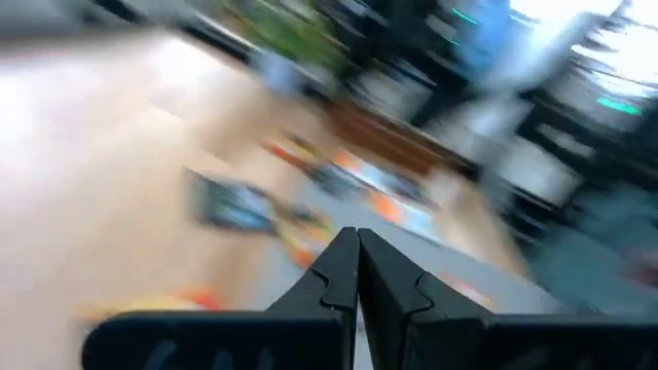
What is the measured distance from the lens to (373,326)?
0.082 metres

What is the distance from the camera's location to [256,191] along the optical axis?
355mm

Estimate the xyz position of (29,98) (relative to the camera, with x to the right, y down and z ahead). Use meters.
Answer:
(-0.287, -0.085, 0.314)

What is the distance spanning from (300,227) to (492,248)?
0.320 metres

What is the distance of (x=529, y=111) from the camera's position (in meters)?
0.702

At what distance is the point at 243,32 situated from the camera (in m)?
0.737

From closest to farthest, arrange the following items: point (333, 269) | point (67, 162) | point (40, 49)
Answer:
point (333, 269)
point (67, 162)
point (40, 49)

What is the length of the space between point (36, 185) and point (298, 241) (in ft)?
0.688

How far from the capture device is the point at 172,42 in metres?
0.581

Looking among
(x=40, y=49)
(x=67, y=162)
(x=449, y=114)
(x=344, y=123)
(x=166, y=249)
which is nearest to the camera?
(x=166, y=249)

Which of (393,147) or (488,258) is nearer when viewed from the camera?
(488,258)

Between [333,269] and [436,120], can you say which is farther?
[436,120]

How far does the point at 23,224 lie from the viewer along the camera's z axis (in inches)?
8.55

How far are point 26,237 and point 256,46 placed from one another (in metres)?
0.600

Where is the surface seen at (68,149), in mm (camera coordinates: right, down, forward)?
(-228, -33, 286)

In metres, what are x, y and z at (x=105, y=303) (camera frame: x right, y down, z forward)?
(-0.138, 0.071, 0.201)

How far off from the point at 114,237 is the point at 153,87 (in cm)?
26.7

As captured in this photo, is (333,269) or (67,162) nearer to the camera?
(333,269)

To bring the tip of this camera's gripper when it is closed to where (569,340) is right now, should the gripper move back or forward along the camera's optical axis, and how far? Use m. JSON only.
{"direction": "back", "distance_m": 0.074}

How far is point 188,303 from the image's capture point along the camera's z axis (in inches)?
8.84

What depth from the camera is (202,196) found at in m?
0.312

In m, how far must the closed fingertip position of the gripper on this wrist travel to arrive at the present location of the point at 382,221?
0.315

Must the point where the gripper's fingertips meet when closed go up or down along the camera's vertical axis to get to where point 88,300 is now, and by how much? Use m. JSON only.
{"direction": "down", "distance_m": 0.049}

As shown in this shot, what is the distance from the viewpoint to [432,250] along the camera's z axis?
1.362 ft

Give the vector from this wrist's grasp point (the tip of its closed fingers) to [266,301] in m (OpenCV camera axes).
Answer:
(-0.059, 0.068, 0.143)

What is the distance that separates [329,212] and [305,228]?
0.167ft

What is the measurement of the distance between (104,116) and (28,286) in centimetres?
21.0
